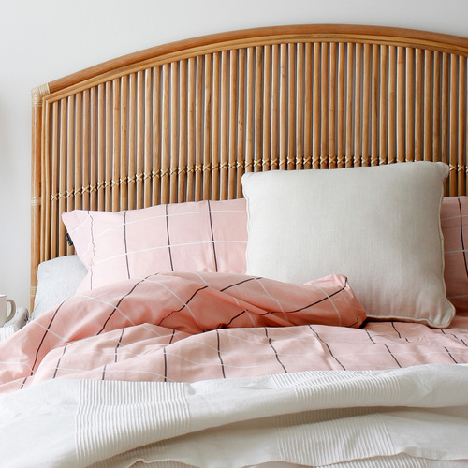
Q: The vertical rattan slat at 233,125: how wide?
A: 1.7 centimetres
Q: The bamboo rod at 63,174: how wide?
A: 1.7 centimetres
